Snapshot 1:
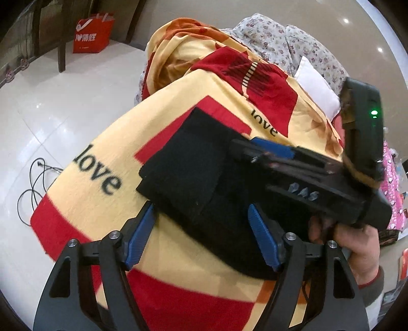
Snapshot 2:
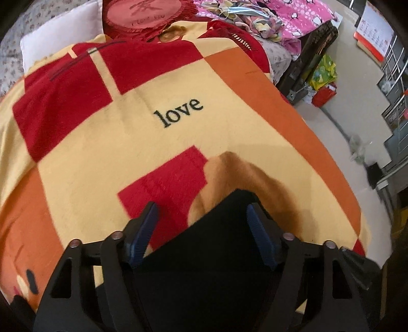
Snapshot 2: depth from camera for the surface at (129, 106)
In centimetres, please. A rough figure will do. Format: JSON {"estimate_cm": 15}
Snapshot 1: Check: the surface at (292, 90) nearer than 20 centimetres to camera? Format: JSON {"estimate": false}
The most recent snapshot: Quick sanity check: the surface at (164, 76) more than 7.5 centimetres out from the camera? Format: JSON {"estimate": true}
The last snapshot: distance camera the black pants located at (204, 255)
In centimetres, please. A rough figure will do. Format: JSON {"estimate_cm": 10}
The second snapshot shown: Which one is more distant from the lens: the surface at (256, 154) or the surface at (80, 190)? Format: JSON {"estimate": "surface at (256, 154)"}
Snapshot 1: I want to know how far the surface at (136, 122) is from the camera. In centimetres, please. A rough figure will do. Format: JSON {"estimate_cm": 15}
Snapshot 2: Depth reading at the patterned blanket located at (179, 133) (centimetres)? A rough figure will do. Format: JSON {"estimate_cm": 16}
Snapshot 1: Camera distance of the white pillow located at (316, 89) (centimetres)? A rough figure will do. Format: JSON {"estimate_cm": 61}
